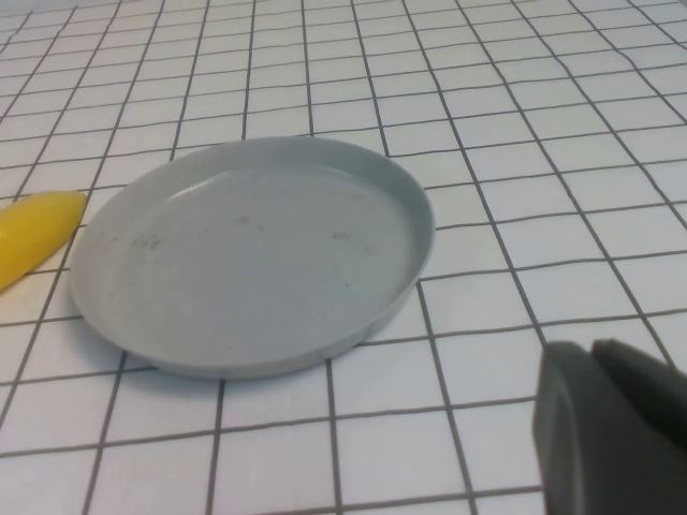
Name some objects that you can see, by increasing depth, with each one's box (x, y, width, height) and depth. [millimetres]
gray plate: [71, 137, 363, 242]; 356 mm
yellow banana: [0, 192, 86, 99]; 364 mm

